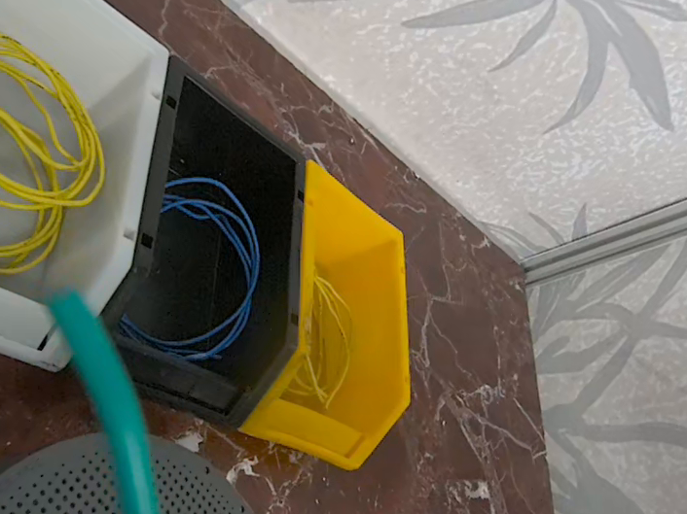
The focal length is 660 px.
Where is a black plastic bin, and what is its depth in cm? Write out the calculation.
Location: (182, 287)
Edge pixels: (180, 407), (255, 122)
Apparent span = sqrt((255 - 180)**2 + (407 - 122)**2) = 295 px
Actual span ~ 18.3 cm
Distance from the camera = focal length * actual span / apparent span = 660 * 18.3 / 295 = 40.9 cm
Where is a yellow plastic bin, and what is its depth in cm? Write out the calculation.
Location: (351, 242)
Edge pixels: (315, 455), (375, 213)
Apparent span = sqrt((375 - 315)**2 + (455 - 213)**2) = 249 px
Actual span ~ 18.5 cm
Distance from the camera = focal length * actual span / apparent span = 660 * 18.5 / 249 = 49.0 cm
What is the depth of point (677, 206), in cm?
88.7
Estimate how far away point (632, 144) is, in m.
0.80
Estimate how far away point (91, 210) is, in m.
0.36
